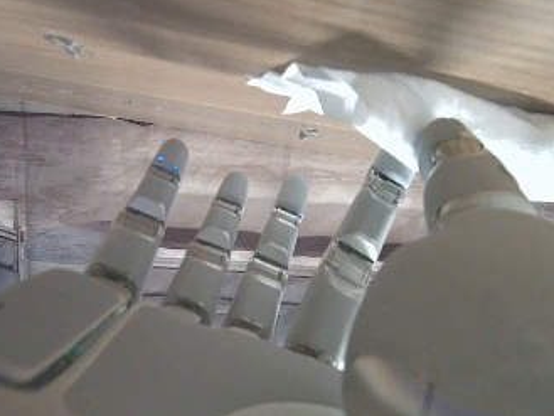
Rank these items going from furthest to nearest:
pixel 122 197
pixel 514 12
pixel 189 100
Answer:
pixel 122 197
pixel 189 100
pixel 514 12

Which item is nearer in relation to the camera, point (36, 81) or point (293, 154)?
point (36, 81)

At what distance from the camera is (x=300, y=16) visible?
114 millimetres

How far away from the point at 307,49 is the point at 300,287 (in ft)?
1.876

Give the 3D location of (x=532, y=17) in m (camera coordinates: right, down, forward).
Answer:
(0.060, -0.041, 0.093)

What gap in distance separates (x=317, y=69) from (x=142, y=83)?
16.4 centimetres

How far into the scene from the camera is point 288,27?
124 millimetres

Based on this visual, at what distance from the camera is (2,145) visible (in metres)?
0.663

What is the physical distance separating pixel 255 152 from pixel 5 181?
455 millimetres

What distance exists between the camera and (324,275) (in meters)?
0.133

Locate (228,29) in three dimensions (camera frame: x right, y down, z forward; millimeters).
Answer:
(-17, -57, 134)

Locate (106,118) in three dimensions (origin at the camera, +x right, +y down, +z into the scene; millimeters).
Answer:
(-296, -141, 655)

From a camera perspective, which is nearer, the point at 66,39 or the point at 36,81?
the point at 66,39

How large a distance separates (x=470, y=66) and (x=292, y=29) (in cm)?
6.1

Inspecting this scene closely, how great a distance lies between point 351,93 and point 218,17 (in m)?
0.052

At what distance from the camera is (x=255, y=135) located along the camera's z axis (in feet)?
1.755

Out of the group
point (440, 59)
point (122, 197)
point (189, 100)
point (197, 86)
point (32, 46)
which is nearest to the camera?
point (440, 59)

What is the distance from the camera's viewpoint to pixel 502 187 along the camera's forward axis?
86 millimetres

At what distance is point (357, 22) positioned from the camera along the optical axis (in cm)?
11.2

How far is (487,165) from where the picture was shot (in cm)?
9.4

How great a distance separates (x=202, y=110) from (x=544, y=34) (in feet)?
1.004

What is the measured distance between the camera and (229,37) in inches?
5.56

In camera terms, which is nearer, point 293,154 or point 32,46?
point 32,46
